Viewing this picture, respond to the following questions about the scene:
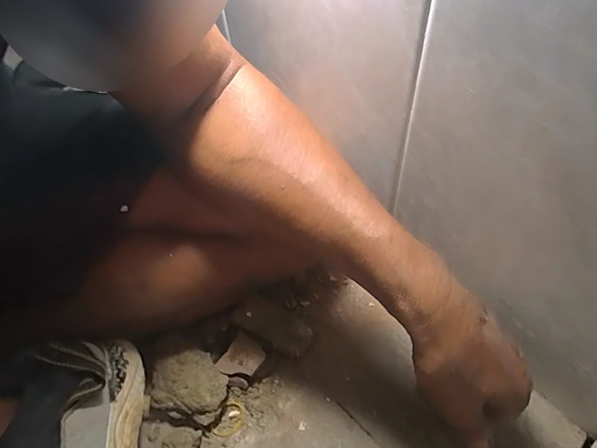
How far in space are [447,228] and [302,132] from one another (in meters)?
0.151

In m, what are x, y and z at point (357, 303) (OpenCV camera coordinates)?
(0.065, 0.087, 0.439)

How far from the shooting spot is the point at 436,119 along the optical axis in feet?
0.936

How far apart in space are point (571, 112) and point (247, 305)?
1.073 ft

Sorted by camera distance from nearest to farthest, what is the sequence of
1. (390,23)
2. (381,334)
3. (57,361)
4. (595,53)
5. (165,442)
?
(595,53) < (390,23) < (57,361) < (165,442) < (381,334)

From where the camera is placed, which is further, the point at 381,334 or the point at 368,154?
the point at 381,334

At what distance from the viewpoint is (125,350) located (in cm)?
37.4

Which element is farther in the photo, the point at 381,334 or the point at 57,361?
the point at 381,334

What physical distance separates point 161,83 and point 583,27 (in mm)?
258

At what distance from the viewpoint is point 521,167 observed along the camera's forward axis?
0.819ft

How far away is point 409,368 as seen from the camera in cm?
39.7

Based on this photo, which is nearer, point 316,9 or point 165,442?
point 316,9

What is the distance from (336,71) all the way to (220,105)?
0.109 m

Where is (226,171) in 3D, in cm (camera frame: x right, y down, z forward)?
(-5.1, -3.8, 29.3)

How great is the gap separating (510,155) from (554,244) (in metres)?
0.070

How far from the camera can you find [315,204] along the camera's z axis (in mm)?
282

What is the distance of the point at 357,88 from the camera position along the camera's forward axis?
0.330 metres

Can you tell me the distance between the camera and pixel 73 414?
0.311m

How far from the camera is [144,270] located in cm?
35.0

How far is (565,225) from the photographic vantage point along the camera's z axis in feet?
0.814

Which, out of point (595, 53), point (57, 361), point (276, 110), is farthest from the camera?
point (57, 361)

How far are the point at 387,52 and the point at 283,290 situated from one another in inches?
10.60

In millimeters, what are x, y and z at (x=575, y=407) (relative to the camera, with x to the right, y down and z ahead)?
(247, 164, 344)
